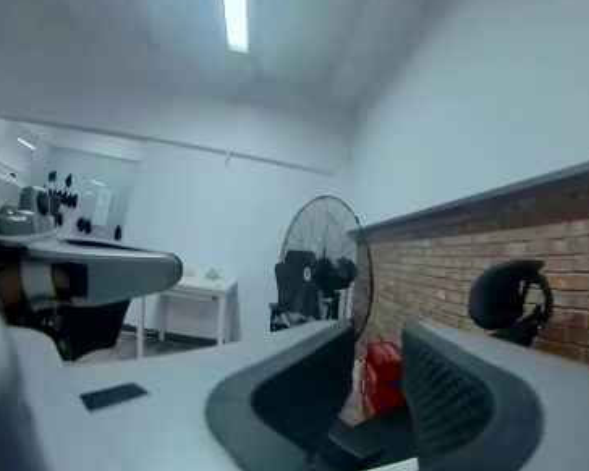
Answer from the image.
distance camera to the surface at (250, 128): 2.79 metres
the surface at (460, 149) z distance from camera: 0.88 metres
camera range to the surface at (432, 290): 1.20 metres
